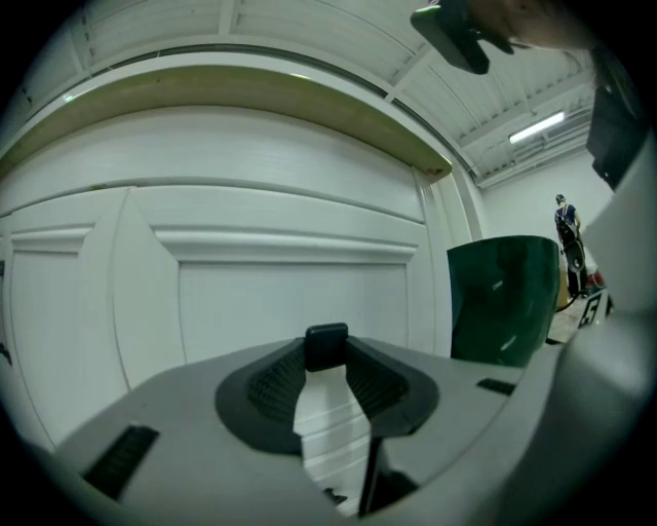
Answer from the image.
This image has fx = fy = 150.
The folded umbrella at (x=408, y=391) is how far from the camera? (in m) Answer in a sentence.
No folded umbrella in view, so I can't say.

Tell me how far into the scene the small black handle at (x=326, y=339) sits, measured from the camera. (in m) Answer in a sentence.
The distance from the camera to the small black handle at (x=326, y=339) is 0.105 m.

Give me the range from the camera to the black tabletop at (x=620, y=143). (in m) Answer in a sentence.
No black tabletop in view, so I can't say.

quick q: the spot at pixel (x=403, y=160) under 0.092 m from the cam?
no

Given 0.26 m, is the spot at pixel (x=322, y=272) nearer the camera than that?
yes

